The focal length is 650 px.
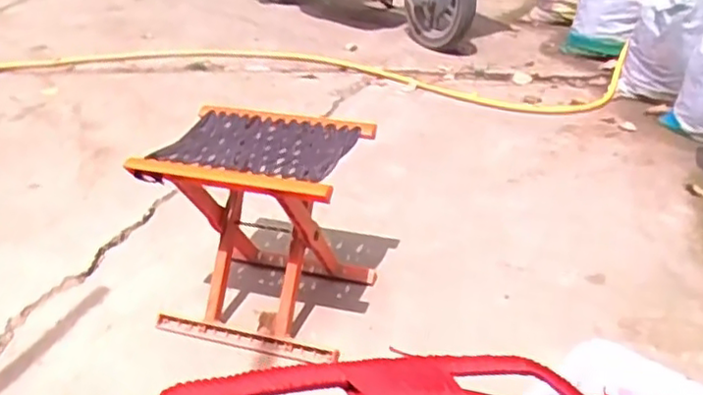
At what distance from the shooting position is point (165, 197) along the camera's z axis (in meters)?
1.610

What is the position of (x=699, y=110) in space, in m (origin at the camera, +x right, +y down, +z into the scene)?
(0.926, -0.231, 1.742)

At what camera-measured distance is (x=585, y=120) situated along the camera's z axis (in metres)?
1.996

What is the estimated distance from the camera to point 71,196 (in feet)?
4.978

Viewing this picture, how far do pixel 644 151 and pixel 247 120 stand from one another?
44.45 inches

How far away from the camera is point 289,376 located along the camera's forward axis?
407 mm

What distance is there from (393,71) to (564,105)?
717mm

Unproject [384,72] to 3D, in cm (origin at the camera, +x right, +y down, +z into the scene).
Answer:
(12.7, -48.3, 252.5)

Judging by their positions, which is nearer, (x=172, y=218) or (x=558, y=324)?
(x=558, y=324)

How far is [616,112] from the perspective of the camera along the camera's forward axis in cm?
200.3

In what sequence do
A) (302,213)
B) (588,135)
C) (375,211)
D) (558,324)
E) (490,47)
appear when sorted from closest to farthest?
(302,213)
(558,324)
(375,211)
(588,135)
(490,47)

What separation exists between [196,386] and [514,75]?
221.9 cm

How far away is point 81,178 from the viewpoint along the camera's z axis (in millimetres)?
1609

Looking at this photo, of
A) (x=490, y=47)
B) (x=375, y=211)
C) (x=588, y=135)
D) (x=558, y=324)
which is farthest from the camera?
(x=490, y=47)

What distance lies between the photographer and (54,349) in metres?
1.142

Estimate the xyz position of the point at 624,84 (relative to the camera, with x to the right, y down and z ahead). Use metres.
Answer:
(0.885, -0.364, 2.118)

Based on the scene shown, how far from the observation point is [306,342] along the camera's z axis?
3.574 ft

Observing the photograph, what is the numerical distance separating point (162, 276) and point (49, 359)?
0.873 ft

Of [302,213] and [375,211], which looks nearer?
[302,213]

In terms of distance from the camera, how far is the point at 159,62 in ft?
8.572

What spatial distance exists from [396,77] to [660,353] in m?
1.585

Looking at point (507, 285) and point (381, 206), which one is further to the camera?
point (381, 206)

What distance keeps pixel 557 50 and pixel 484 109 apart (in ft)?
2.164
